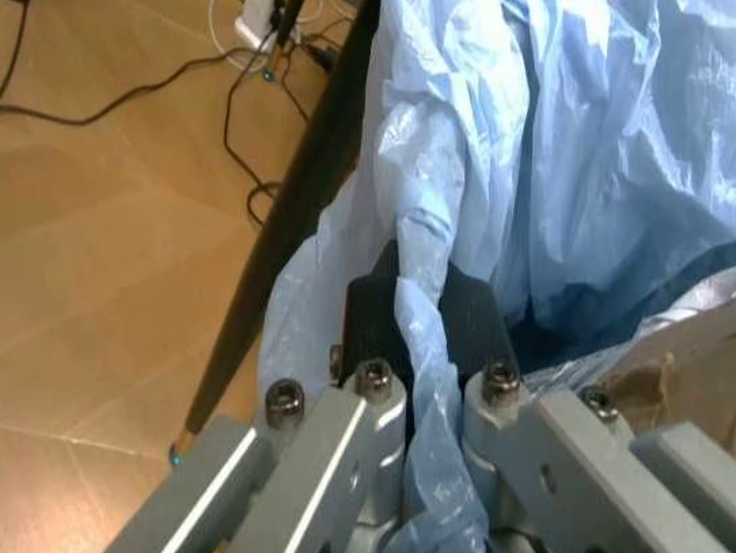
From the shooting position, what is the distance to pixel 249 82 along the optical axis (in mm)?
1093

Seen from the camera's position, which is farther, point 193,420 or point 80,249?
point 80,249

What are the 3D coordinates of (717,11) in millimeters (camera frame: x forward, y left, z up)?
(129, -106, 60)

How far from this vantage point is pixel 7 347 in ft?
2.152

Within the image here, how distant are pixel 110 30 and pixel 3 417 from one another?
66.3 cm

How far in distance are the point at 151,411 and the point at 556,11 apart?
73.8 centimetres

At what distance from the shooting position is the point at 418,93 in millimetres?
110

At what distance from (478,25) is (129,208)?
860mm

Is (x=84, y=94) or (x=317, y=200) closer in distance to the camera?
(x=317, y=200)

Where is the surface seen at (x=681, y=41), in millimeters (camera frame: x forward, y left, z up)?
(131, -96, 54)

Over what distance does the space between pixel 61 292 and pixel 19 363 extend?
10.1 centimetres

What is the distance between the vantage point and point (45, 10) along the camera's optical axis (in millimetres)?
918

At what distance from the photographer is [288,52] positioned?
120.8cm

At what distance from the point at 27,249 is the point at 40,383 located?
0.592ft

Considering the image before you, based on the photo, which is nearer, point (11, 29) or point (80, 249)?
point (80, 249)

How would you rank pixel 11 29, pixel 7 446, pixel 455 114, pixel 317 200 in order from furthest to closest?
1. pixel 11 29
2. pixel 7 446
3. pixel 317 200
4. pixel 455 114

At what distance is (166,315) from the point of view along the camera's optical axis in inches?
30.57

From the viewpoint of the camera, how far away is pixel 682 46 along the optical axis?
132 mm

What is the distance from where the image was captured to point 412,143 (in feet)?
0.361

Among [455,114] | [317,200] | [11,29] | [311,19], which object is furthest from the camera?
[311,19]

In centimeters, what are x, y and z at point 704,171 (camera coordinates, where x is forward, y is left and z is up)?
(13.6, -10.7, 2.5)

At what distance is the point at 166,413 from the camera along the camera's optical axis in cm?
71.4

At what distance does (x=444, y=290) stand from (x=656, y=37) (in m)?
0.092
